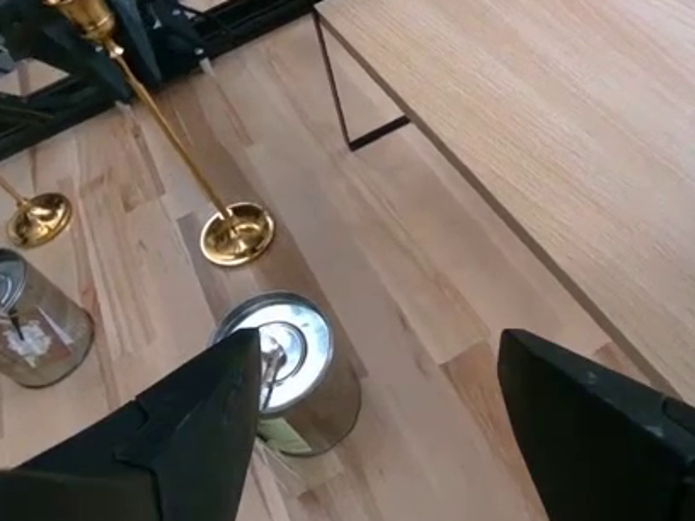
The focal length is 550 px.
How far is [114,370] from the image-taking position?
43.6cm

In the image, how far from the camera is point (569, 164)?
0.273 metres

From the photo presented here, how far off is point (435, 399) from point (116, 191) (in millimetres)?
383

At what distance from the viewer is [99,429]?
6.5 cm

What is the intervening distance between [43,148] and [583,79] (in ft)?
1.896

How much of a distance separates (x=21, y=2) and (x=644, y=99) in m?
0.343

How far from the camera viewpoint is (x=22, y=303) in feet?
1.252

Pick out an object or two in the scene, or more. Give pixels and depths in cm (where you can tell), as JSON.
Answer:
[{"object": "candlestick", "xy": [150, 109]}, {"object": "silver holder", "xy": [278, 365], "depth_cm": 31.0}]

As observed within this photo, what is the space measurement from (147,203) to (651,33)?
438 mm

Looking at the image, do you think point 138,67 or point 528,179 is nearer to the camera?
point 528,179

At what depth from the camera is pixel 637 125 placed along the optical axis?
0.913ft

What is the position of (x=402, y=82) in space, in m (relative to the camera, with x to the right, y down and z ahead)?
(0.033, -0.107, 0.332)

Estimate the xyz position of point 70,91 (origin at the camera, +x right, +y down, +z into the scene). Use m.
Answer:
(-0.329, -0.202, 0.646)

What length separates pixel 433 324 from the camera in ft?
1.322

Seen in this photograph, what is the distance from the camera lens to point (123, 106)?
0.638 metres

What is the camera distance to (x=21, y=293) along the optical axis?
0.383m

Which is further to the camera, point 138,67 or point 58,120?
point 58,120

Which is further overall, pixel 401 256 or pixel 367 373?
pixel 401 256
